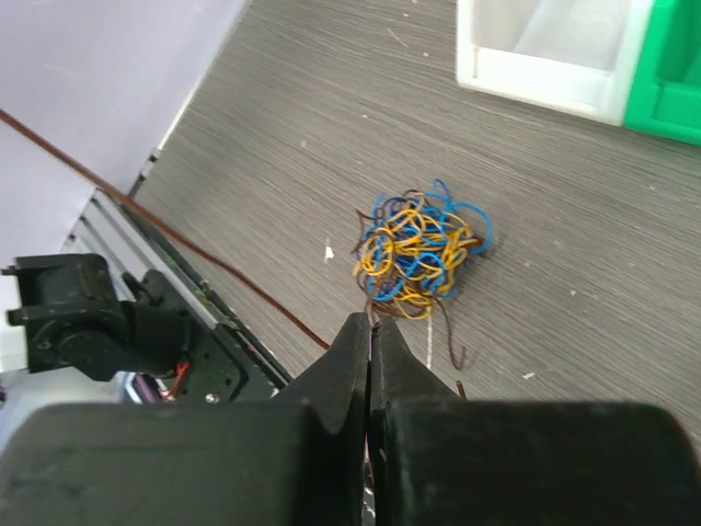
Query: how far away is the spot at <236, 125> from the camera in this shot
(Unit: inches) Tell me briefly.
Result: The spot at <236, 125> is at a depth of 20.9 in.
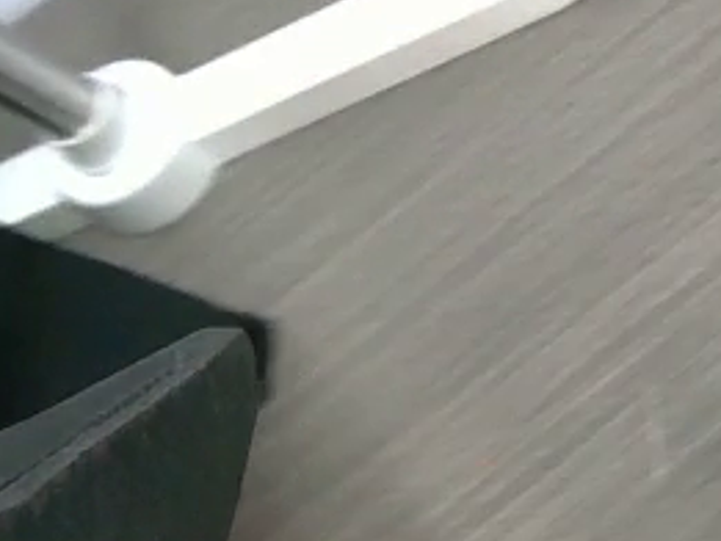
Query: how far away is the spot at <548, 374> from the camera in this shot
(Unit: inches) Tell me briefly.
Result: The spot at <548, 374> is at a depth of 13.8 in.
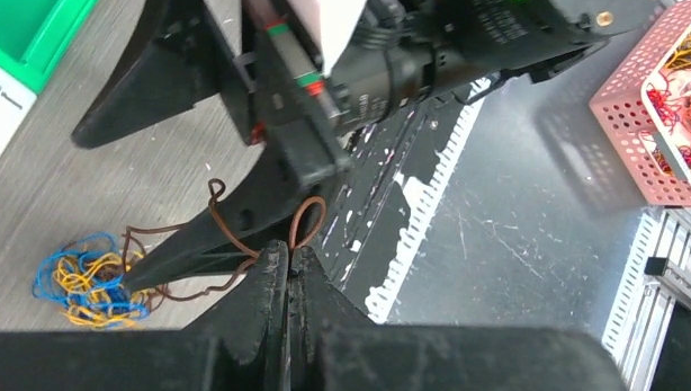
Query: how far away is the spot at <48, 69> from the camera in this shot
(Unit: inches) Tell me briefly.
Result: The spot at <48, 69> is at a depth of 14.7 in.
